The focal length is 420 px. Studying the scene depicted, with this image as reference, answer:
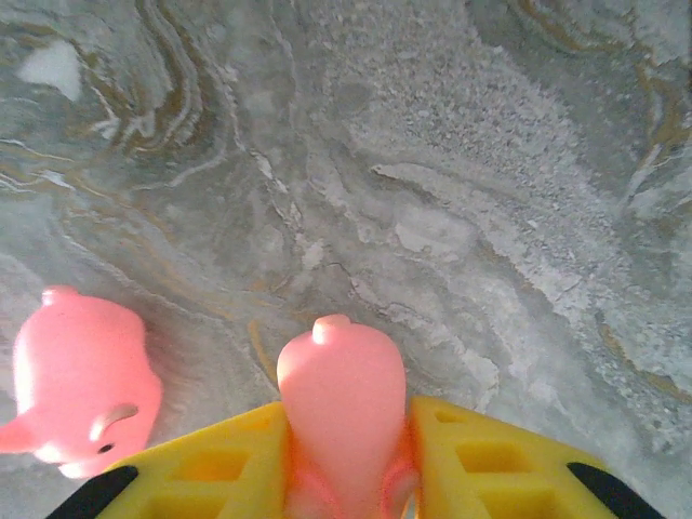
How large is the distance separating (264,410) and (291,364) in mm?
13

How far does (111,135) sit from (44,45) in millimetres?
39

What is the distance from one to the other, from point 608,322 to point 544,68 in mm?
83

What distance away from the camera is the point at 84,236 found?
0.130m

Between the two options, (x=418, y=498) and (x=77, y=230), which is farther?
(x=77, y=230)

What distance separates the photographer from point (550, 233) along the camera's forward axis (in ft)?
0.424

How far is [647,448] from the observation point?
12.2 cm

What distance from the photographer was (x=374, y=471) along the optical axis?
0.247ft

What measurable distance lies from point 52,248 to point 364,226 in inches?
3.82

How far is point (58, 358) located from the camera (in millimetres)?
101

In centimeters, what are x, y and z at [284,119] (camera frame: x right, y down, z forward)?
(-2.0, -4.5, 13.4)

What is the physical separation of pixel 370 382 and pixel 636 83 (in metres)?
0.133

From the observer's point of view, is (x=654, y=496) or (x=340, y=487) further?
(x=654, y=496)

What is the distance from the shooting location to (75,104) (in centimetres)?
13.5

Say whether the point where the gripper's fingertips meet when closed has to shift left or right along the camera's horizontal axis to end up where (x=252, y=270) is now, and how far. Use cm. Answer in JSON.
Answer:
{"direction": "left", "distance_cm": 3.0}

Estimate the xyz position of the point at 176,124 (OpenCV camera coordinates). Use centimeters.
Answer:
(-5.4, -4.3, 13.4)

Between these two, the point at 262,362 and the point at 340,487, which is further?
the point at 262,362

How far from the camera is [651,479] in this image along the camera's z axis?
0.121 meters

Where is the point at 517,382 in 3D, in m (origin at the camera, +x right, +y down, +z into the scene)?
(0.050, 0.036, 0.124)

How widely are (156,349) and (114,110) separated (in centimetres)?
7.8

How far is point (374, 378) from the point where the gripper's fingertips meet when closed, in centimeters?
2.2

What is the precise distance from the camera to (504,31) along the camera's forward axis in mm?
137

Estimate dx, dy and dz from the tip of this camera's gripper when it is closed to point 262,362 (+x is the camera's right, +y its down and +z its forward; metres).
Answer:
(-0.026, -0.005, 0.032)

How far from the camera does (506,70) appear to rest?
136mm

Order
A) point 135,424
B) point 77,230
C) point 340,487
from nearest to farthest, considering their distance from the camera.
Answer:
point 340,487
point 135,424
point 77,230

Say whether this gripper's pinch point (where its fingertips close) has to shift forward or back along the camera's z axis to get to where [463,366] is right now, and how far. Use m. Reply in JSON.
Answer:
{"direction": "forward", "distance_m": 0.032}

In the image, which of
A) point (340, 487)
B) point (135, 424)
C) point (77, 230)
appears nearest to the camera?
point (340, 487)
